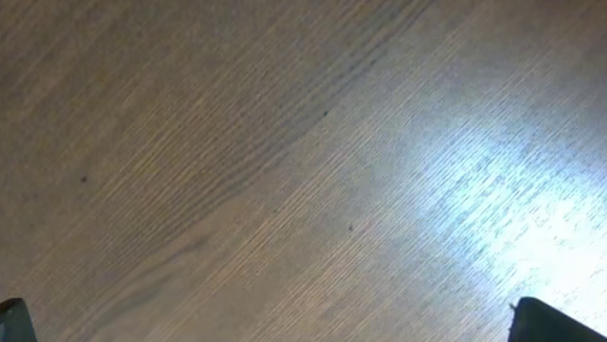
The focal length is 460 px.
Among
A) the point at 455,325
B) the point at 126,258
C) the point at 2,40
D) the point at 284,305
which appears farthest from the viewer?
the point at 455,325

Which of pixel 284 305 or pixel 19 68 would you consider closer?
pixel 19 68

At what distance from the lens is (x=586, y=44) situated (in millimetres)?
315

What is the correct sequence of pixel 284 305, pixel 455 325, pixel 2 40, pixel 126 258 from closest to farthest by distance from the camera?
pixel 2 40
pixel 126 258
pixel 284 305
pixel 455 325

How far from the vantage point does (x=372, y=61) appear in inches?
11.51

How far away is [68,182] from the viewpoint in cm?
27.7

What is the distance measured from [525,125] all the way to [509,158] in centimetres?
2.4

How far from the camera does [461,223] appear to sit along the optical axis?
0.330 metres

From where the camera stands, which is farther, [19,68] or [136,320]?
[136,320]

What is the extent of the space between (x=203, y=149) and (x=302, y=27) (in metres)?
0.097

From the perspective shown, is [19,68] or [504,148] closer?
[19,68]

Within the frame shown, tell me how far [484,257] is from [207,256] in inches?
7.70

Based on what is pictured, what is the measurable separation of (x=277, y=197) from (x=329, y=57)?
9.6 cm

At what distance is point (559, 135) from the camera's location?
0.327m

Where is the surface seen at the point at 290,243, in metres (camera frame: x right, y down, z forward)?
(-0.010, 0.048, 0.311)

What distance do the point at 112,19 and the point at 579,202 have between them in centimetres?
33.9

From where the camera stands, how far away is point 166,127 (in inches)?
11.00

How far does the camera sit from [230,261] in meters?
0.307

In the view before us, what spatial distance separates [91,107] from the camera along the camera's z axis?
0.269 meters

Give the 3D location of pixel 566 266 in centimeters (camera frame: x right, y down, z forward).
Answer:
(19.4, 7.0, 35.3)

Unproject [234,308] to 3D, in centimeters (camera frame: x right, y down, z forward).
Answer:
(-4.7, 9.4, 31.5)

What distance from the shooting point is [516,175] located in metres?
0.328

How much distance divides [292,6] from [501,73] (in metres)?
0.145
